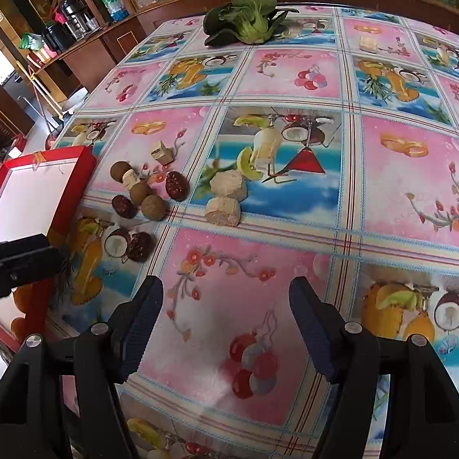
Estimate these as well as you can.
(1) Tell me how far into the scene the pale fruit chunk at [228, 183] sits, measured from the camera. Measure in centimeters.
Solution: 18.7
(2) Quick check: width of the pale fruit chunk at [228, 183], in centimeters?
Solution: 2.7
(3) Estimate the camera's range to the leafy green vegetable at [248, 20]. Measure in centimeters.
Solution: 27.7
